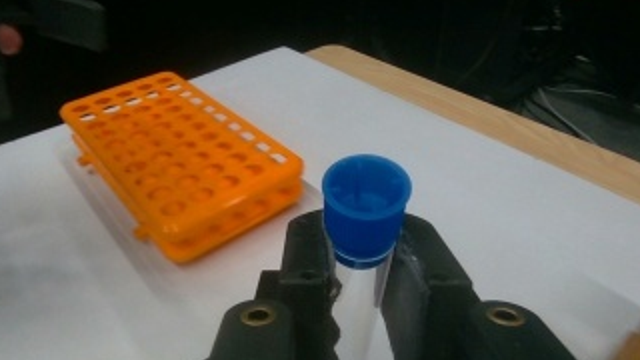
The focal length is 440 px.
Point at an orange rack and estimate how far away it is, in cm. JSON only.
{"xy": [203, 177], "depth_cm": 33.3}
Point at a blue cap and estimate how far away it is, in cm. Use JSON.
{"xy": [365, 181], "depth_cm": 7.1}
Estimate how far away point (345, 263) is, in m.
0.07
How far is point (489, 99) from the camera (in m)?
1.55
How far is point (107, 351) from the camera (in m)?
0.28
